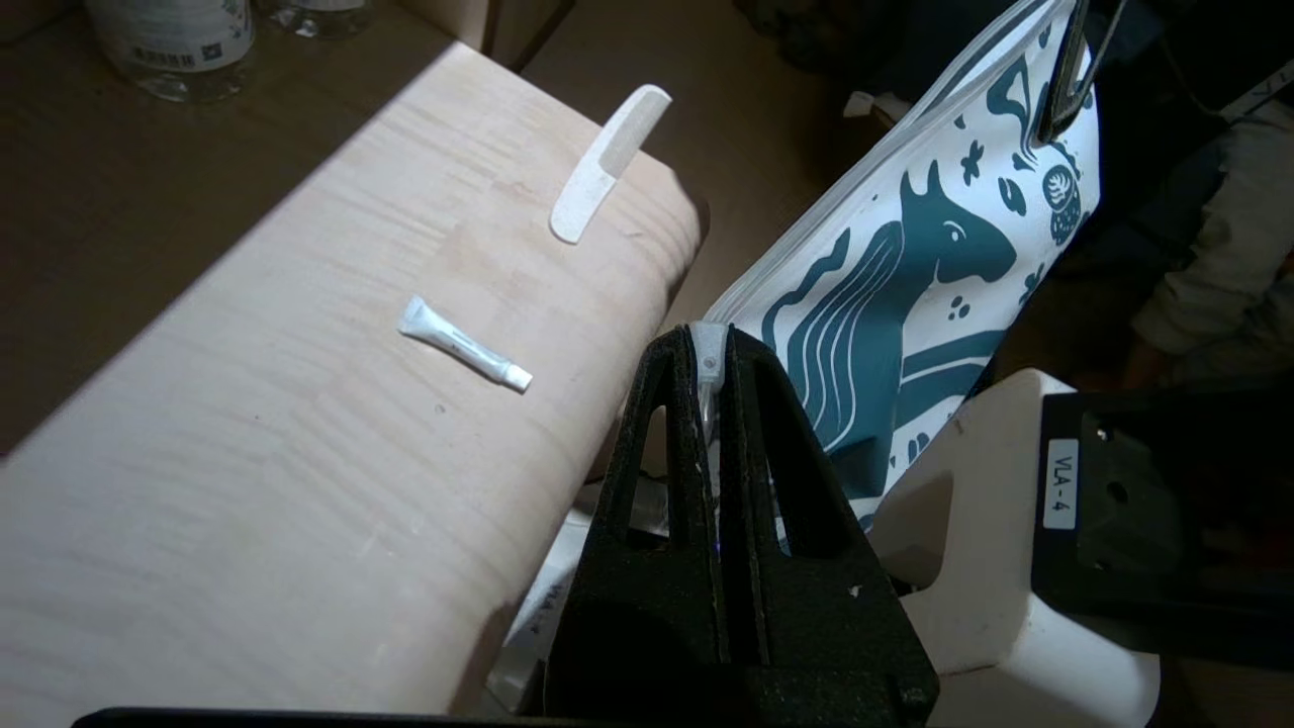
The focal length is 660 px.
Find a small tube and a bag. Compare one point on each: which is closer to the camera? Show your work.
Small tube: pixel (463, 345), depth: about 32.8 cm
Bag: pixel (909, 273), depth: about 18.0 cm
Comparison: 18.0 < 32.8
Closer: bag
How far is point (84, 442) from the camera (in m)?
0.264
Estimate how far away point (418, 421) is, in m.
0.315
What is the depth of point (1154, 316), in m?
1.408
